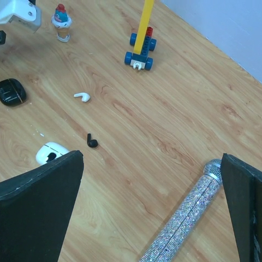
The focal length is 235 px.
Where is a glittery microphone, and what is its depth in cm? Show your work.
Pixel: (187, 213)
Edges: (177, 208), (196, 222)
Apparent size = sqrt((196 - 177)^2 + (222 - 208)^2) = 24 px
Real size: about 3.7 cm
Depth = focal length * real size / apparent size = 235 * 3.7 / 24 = 36.2 cm
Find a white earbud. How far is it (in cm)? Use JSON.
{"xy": [84, 96], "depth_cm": 46.4}
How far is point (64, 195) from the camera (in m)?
0.121
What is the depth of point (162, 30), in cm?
62.3
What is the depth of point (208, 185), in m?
0.412
